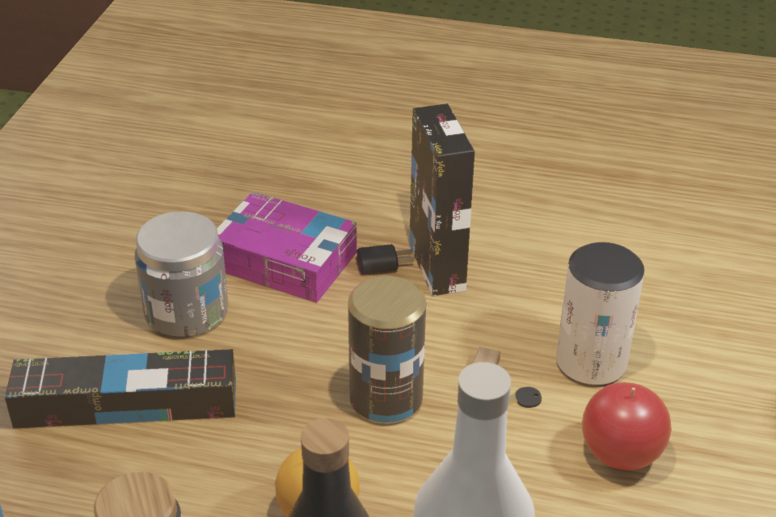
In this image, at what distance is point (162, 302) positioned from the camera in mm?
1129

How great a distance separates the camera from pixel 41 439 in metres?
1.058

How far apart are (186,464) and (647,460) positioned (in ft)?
1.276

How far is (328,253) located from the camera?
3.924ft

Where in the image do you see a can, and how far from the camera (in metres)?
[599,313], 1.054 metres

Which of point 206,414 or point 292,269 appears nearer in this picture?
point 206,414

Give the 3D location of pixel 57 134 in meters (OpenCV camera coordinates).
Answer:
(-0.389, -0.146, 1.430)

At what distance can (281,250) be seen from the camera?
3.932ft

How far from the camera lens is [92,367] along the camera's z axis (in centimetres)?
107.2

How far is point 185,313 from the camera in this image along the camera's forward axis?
3.724ft

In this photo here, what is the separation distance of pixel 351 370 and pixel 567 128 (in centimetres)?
52.6

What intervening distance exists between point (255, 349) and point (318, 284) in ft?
0.303

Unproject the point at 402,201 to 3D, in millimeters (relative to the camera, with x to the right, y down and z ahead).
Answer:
(16, -62, 1332)

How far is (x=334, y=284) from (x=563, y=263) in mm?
237

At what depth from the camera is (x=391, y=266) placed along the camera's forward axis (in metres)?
1.228

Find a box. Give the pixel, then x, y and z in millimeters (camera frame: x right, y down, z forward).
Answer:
[121,388], at (-230, 113, 1051)

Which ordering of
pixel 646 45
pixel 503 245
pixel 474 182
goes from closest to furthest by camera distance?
pixel 503 245
pixel 474 182
pixel 646 45

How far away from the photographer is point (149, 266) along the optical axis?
1.115 meters

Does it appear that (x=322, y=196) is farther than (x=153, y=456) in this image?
Yes
